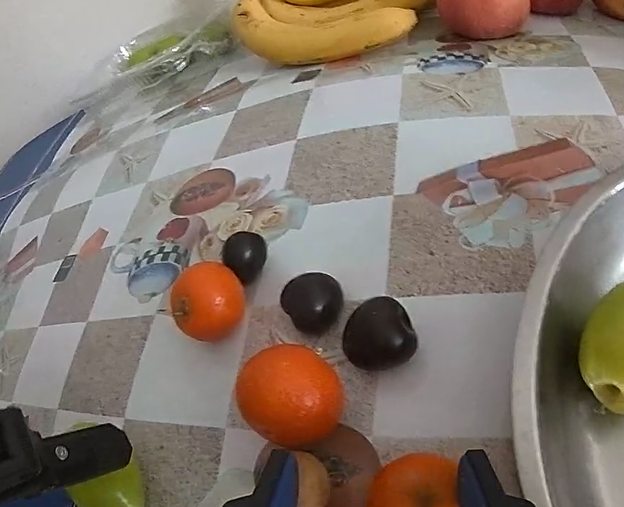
When you look at this photo, can you tell me which of the two, the surface at column 435, row 339 or the surface at column 301, row 86, is positioned farther away from the camera that took it? Return JSON.
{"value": "surface at column 301, row 86"}
When you look at this photo, can you tell me which of the two, the surface at column 541, row 63 or the surface at column 579, row 505, is positioned farther away from the camera that took it? Return JSON.
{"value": "surface at column 541, row 63"}
When you look at this photo, can you tell me which of the two, the surface at column 357, row 272 or the surface at column 382, row 175, is positioned farther away from the camera that took it? Return JSON.
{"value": "surface at column 382, row 175"}
The surface at column 102, row 87 is how far from the camera in cm? Return JSON.
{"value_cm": 42.4}
